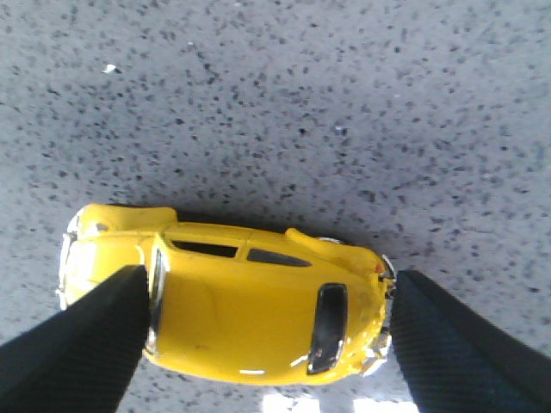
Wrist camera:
Of the two, pixel (329, 376) and pixel (121, 18), which one is farther back?
a) pixel (329, 376) b) pixel (121, 18)
b)
What depth does the camera see pixel (467, 252) at?
a) 14.7 cm b) 6.7 cm
a)
Pixel (368, 292) is how far from the camera?
a) 21.9 cm b) 11.7 cm
b)
How far apart, point to point, are pixel (121, 18) and pixel (60, 64)?
a) 5.7 cm b) 2.7 cm
b)
Please give distance of pixel (329, 376) from pixel (467, 252).
a) 6.8 cm b) 1.8 cm c) 3.5 cm d) 13.1 cm
a)
Quick one: depth of pixel (60, 64)?
a) 15.1 cm b) 3.5 cm c) 31.1 cm d) 7.3 cm
a)
the depth at pixel (176, 243)?
a) 7.7 cm b) 12.0 cm c) 18.5 cm d) 5.0 cm
b)
Camera distance of pixel (492, 245)?
a) 14.6 cm b) 7.8 cm
a)
